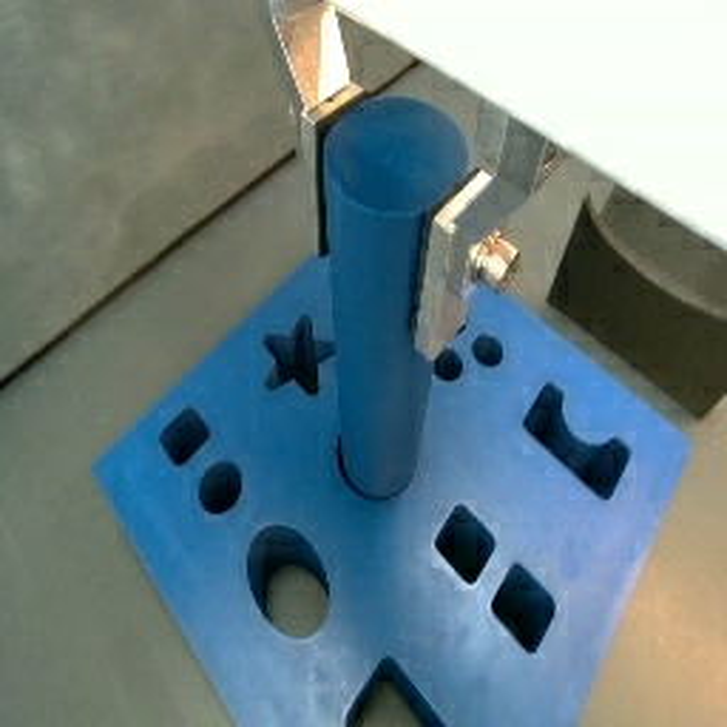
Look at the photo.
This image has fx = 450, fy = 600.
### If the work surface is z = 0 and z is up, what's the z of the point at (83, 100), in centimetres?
8.1 centimetres

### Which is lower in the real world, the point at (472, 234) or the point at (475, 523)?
the point at (475, 523)

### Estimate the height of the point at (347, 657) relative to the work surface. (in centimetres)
4.9 centimetres

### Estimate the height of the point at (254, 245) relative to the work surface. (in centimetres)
0.0 centimetres

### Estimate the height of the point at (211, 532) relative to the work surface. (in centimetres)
4.9 centimetres

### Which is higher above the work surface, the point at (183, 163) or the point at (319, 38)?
the point at (319, 38)

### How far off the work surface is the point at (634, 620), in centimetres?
0.0 centimetres

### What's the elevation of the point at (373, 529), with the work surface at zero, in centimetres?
4.8 centimetres

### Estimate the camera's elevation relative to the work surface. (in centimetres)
26.0 centimetres

